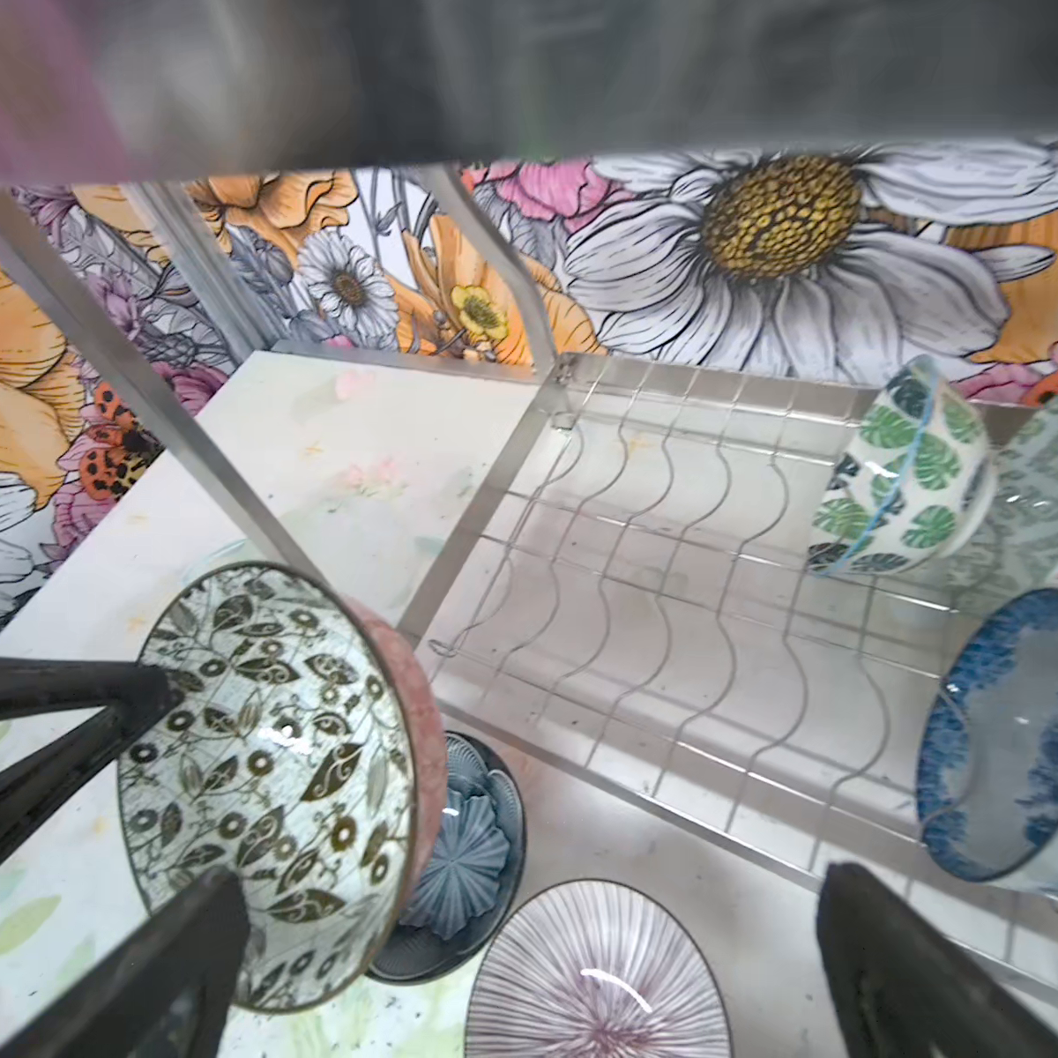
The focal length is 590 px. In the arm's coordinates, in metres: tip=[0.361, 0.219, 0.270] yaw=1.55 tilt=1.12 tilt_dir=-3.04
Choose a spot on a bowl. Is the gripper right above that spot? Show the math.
Bowl: pixel (1055, 755)
Spot straight below the gripper: (651, 983)
Error right in the picture ≈ 0.194 m
Error up in the picture ≈ 0.075 m
Picture right, in the arm's axes = (cos(yaw), sin(yaw)) = (cos(1.55), sin(1.55)) = (0.021, 1.000)
Picture up, in the arm's axes = (-sin(yaw), cos(yaw)) = (-1.000, 0.021)
Move = error right × picture right + error up × picture up = 0.194 × (0.021, 1.000) + 0.075 × (-1.000, 0.021) = (-0.071, 0.196) m
Goal = tip + move = (0.361, 0.219) + (-0.071, 0.196) = (0.290, 0.415) m
Distance to move = √((-0.071)² + 0.196²) = 0.208 m
Lined up (within 0.02 m)? 0.208 ≥ 0.02, so no
